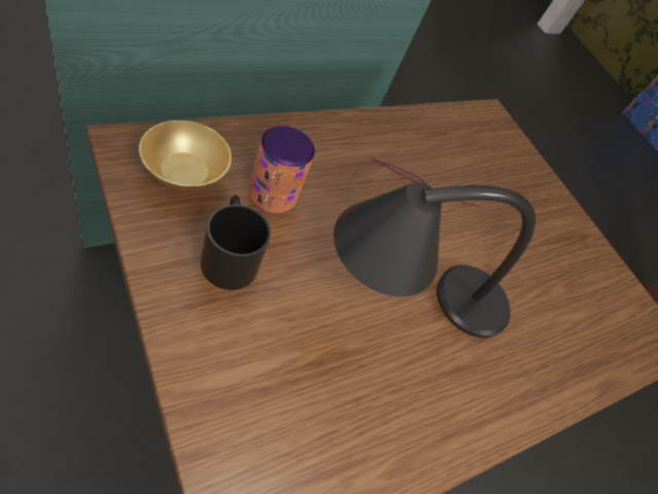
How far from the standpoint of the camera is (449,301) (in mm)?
724

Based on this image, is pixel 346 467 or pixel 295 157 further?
pixel 295 157

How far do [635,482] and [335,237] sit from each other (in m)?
1.637

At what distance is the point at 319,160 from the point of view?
83.2cm

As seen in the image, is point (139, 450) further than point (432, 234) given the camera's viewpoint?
Yes

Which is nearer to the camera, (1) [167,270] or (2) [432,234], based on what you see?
(2) [432,234]

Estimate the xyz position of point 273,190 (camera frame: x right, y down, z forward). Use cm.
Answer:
(-7.6, -7.7, 69.6)

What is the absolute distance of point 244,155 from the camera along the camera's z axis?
2.584ft

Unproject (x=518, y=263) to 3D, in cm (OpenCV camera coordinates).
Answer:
(31.5, 2.8, 83.6)

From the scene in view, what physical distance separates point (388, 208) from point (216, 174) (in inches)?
12.51

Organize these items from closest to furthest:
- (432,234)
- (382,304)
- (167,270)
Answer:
(432,234)
(167,270)
(382,304)

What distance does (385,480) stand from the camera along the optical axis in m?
0.573

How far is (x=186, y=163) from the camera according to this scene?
29.13 inches

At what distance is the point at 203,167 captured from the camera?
745 mm

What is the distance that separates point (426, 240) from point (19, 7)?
2.191 m

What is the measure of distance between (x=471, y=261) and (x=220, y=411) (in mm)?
454

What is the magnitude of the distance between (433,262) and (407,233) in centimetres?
6.3

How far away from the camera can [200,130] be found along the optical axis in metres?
0.744

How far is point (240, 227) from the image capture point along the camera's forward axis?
0.662 metres

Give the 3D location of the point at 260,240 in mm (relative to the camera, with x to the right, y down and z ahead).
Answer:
(-88, -9, 652)

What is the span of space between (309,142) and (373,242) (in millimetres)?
227

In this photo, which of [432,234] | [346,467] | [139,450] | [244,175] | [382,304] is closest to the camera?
[432,234]

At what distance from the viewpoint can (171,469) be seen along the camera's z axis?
4.088 feet
